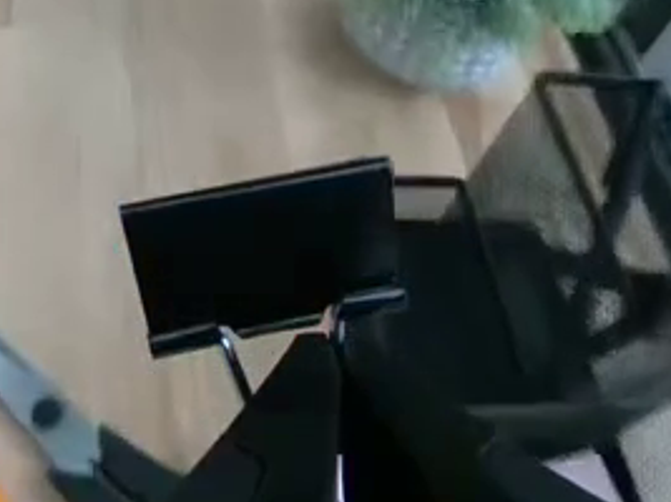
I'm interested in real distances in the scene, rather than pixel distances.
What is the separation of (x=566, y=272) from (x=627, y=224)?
2.6cm

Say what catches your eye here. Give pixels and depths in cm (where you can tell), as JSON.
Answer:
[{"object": "black binder clip", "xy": [260, 249], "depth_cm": 10.9}, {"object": "black mesh organizer", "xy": [632, 309]}]

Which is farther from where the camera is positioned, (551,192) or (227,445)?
(551,192)

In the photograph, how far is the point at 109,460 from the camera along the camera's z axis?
0.255m

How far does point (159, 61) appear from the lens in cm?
36.6

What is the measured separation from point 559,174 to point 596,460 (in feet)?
0.335

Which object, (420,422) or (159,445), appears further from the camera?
(159,445)

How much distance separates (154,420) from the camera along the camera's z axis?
27.6 cm

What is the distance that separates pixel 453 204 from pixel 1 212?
0.586 ft

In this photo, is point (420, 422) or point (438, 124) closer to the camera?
point (420, 422)

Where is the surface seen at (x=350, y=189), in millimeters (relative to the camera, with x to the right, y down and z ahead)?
(2, -8, 111)

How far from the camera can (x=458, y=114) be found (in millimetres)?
409

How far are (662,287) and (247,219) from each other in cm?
17.9

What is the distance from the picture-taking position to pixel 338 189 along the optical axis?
11.0 centimetres

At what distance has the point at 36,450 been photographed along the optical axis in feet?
0.845

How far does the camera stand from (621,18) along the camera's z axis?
49.3 cm

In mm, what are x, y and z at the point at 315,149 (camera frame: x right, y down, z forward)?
(-10, -46, 366)

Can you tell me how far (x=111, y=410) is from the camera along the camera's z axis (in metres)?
0.273
